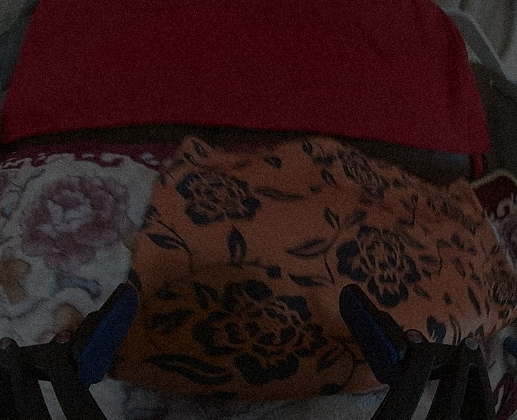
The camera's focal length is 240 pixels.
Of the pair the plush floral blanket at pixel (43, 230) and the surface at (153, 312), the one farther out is the plush floral blanket at pixel (43, 230).
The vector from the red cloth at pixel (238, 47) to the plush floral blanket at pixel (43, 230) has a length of 0.394 metres.
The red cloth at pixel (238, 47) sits 0.341 metres from the camera.
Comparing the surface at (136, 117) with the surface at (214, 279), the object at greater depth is the surface at (136, 117).
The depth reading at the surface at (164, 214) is 0.192 metres.
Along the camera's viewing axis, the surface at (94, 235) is 0.190 metres out.
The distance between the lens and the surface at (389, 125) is 0.382 metres.
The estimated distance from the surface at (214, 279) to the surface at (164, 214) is 0.076 metres.
